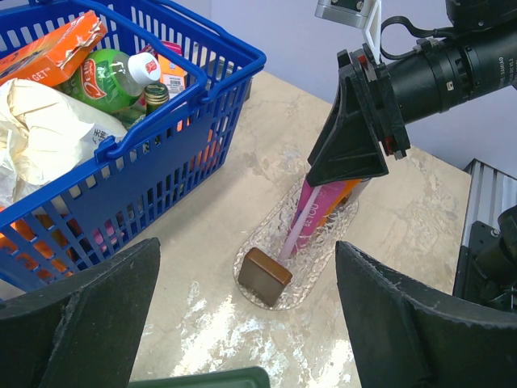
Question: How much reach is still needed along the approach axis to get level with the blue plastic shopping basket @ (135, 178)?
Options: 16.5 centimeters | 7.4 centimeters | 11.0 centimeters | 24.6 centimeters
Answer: 16.5 centimeters

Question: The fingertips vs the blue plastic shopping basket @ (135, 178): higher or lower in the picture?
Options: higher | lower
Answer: lower

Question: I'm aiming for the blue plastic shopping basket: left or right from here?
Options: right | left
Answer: left

